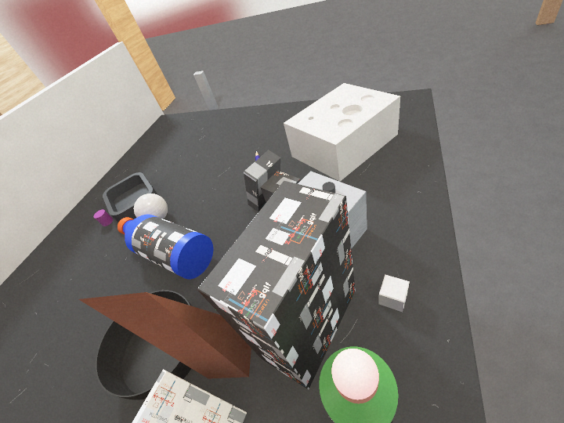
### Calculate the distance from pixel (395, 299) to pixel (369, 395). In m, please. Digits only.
0.157

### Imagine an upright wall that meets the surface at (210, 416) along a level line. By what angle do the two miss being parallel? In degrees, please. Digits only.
29

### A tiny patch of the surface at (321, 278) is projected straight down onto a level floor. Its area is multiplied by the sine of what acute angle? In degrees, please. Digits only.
0

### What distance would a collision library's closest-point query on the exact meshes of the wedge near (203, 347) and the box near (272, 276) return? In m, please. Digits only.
0.013

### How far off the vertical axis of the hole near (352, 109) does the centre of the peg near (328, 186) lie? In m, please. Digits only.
0.206

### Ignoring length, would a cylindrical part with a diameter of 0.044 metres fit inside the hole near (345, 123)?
No

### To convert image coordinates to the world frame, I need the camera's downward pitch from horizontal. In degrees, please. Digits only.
45

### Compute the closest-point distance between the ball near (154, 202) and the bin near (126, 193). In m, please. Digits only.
0.007

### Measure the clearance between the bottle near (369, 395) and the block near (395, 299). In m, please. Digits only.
0.080

